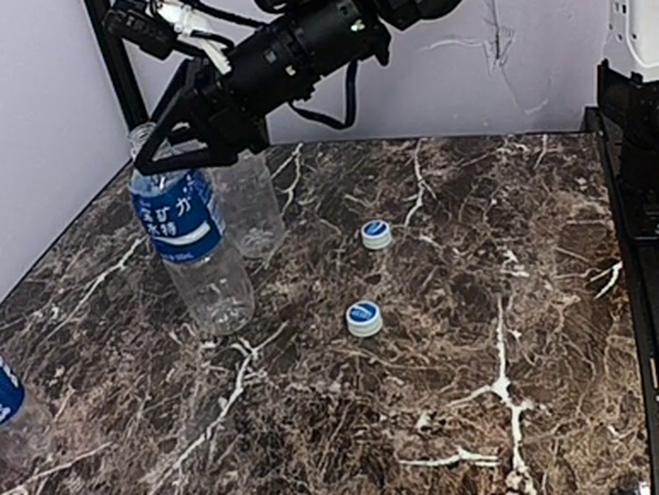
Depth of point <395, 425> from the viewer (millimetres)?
Point <395, 425> sits about 427 mm away.
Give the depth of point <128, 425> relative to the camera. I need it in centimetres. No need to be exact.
Close to 47 cm.
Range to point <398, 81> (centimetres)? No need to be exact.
It's 82 cm away.
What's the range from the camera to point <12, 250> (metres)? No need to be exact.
Its depth is about 0.72 m.
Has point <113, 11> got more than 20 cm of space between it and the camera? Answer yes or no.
Yes.
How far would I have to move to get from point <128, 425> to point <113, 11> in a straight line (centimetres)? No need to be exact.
approx 34 cm
